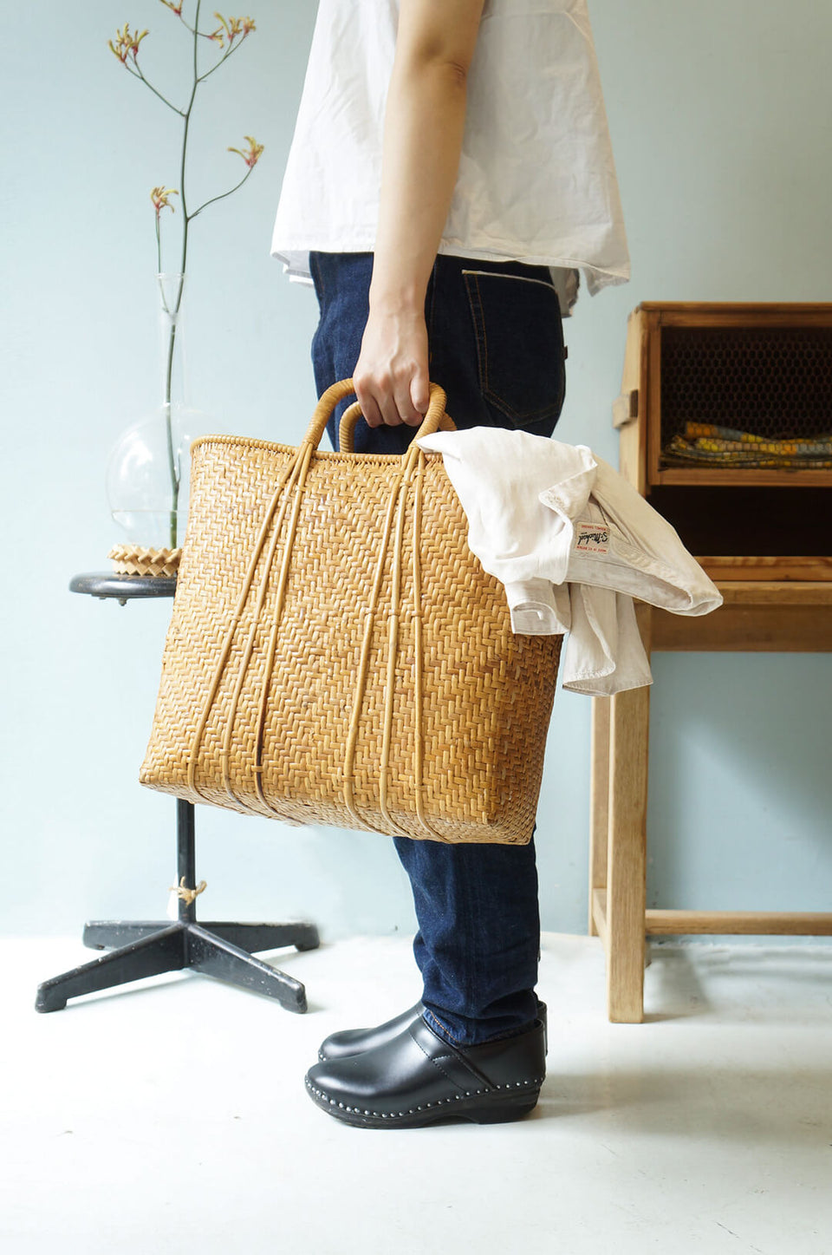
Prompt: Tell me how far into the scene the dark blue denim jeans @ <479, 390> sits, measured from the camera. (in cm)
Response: 141.5 centimeters.

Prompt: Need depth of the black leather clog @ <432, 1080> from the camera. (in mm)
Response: 1506 millimeters.

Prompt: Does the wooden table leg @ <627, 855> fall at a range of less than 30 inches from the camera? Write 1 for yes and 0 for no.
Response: 0

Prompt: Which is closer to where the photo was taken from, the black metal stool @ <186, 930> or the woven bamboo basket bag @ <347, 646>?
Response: The woven bamboo basket bag.

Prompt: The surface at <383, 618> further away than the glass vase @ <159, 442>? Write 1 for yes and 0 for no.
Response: 0

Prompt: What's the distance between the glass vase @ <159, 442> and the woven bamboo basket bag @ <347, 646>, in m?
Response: 0.703 meters.

